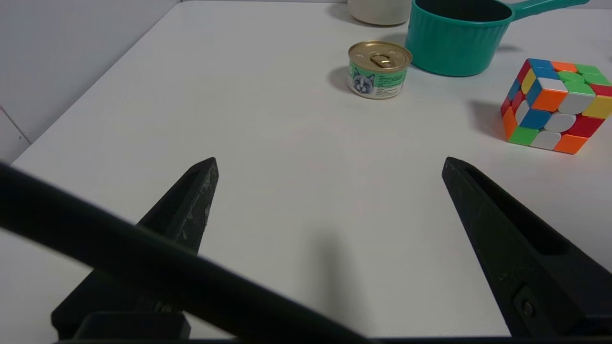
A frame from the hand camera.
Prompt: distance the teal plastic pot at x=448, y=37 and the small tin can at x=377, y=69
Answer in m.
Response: Close to 0.10 metres.

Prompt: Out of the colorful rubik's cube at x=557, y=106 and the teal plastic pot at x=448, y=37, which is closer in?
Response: The colorful rubik's cube, it seems.

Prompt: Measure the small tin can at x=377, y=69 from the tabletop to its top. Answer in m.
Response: Its top is 0.04 metres up.

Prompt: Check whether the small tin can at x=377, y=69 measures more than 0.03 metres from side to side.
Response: yes

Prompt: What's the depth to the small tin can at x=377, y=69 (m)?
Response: Approximately 0.30 metres.

